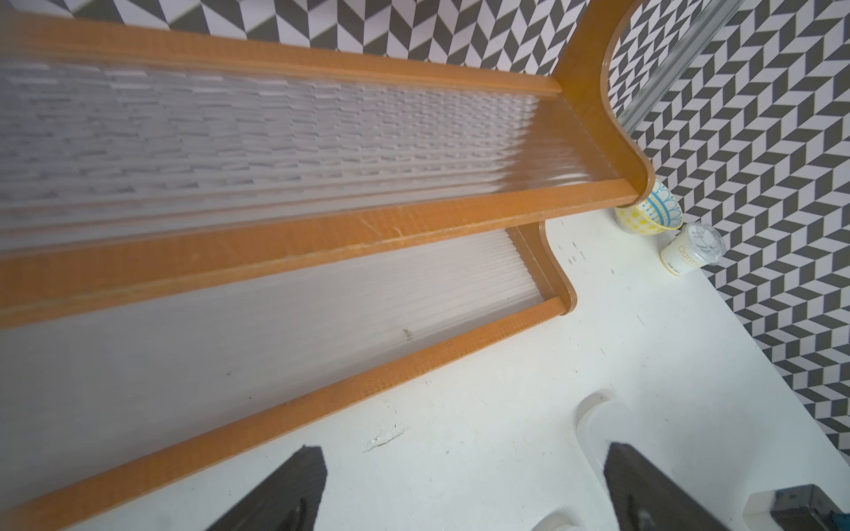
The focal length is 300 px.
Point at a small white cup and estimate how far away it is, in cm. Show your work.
Position in the image: (695, 249)
Edges: (684, 226), (698, 268)
Size in pixels = sqrt((698 - 684)**2 + (268 - 226)**2) = 44 px
Physical size ~ 6.7 cm
Distance from the camera = focal length * physical size / size in pixels = 300 * 6.7 / 44 = 45.7 cm
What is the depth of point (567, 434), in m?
0.31
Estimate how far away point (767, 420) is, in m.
0.43
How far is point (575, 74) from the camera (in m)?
0.28
